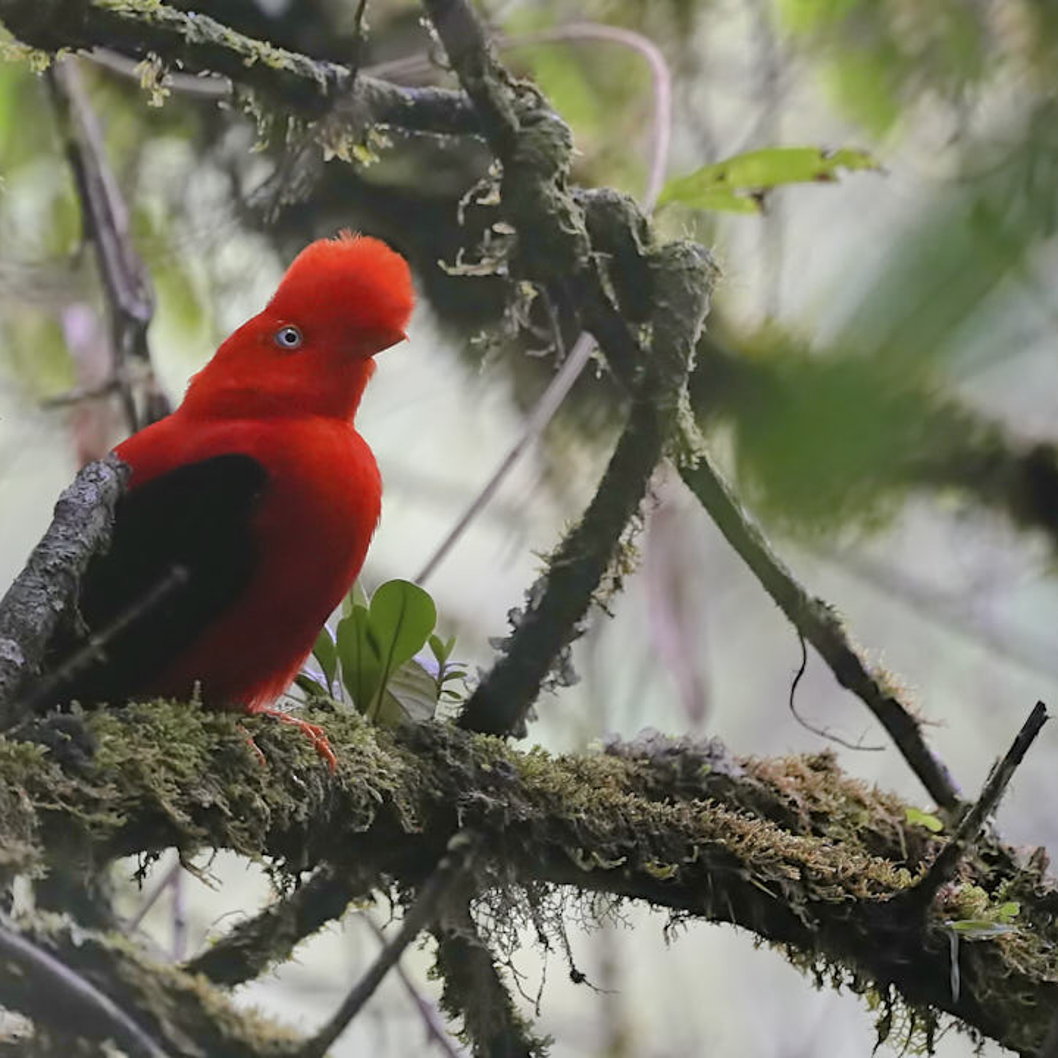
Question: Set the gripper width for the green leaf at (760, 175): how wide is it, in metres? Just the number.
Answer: 0.026

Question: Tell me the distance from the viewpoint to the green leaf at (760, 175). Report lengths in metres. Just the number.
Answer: 1.015

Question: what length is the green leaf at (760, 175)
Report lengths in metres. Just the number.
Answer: 0.095

